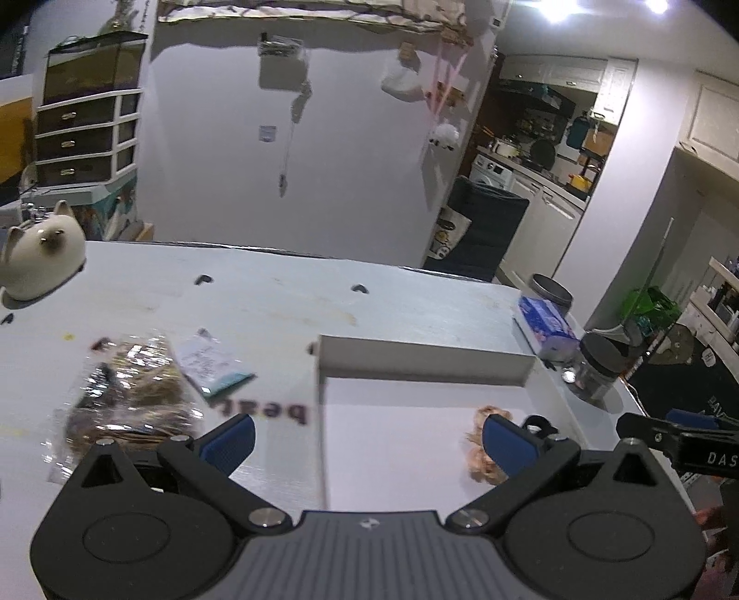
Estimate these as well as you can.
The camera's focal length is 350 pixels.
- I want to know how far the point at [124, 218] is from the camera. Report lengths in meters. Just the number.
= 0.920
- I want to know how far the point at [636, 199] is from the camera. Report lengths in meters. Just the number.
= 1.265
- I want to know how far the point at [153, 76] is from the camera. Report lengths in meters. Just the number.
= 0.715
